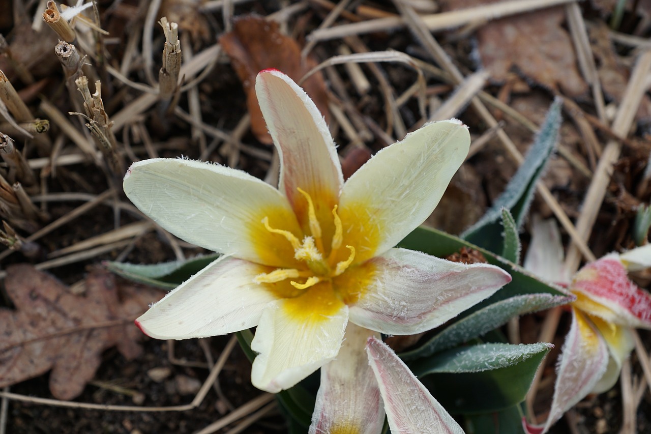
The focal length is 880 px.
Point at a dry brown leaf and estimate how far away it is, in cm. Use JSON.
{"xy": [264, 55], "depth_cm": 25.7}
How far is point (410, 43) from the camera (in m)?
0.284
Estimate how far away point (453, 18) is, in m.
0.280
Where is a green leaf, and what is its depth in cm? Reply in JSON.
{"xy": [455, 244], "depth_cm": 21.5}
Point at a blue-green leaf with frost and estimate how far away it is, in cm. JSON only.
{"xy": [483, 322], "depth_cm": 21.0}
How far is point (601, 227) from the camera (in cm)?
26.8
